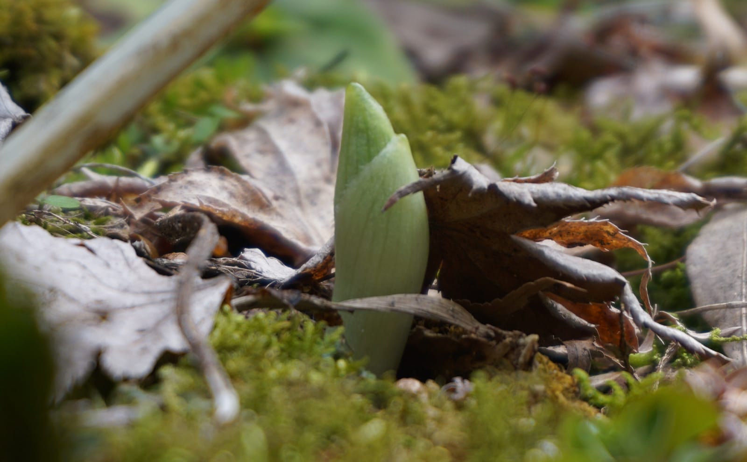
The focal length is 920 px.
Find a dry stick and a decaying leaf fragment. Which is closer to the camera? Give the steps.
Dry stick: at (191, 332), depth ≈ 11.7 cm
Decaying leaf fragment: at (520, 260), depth ≈ 14.2 cm
Compare the depths: 11.7 < 14.2
Closer: dry stick
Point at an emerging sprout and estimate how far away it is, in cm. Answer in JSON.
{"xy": [375, 231], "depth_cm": 13.3}
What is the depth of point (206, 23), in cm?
13.3
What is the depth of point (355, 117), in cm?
13.5
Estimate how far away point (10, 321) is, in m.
0.091
